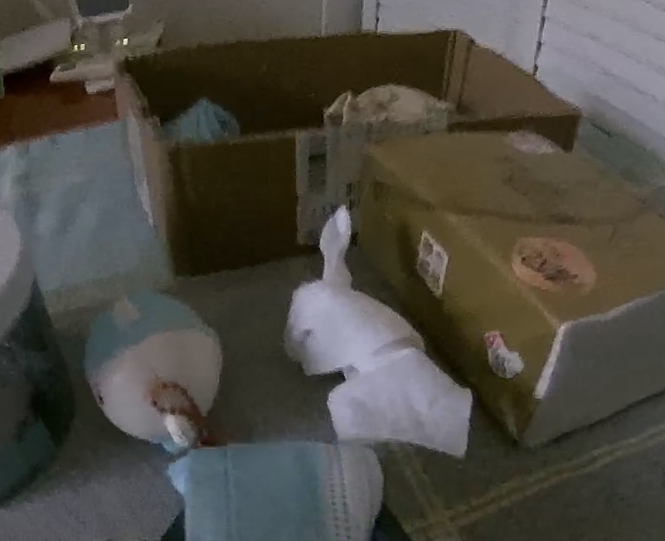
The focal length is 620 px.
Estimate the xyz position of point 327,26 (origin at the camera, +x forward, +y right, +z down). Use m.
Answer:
(0.980, -0.004, -0.410)

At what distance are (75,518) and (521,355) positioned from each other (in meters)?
0.153

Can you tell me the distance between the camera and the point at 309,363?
212mm

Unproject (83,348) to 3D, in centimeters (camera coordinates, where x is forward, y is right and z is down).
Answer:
(23.8, -10.2, 3.0)

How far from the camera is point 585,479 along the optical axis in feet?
0.632

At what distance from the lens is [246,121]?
0.378 meters

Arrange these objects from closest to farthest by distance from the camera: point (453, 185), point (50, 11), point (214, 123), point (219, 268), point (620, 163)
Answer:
point (453, 185) < point (219, 268) < point (214, 123) < point (620, 163) < point (50, 11)

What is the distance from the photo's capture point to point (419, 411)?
6.99 inches

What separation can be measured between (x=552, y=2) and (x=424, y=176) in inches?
15.40

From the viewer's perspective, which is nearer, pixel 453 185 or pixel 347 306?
pixel 347 306

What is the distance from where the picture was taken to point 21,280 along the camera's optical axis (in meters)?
0.172

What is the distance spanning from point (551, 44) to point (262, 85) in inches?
12.37

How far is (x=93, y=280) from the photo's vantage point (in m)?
0.275

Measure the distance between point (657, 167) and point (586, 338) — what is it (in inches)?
11.64

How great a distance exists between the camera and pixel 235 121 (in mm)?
347

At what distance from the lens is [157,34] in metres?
0.783

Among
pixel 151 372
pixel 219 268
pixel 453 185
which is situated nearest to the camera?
pixel 151 372

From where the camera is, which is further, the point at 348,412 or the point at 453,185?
the point at 453,185

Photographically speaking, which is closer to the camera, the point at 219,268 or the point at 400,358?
the point at 400,358

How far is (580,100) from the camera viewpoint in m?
0.514

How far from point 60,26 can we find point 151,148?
661 mm

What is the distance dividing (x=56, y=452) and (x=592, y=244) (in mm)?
201

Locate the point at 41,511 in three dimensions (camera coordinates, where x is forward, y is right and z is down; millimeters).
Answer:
(176, -96, 77)
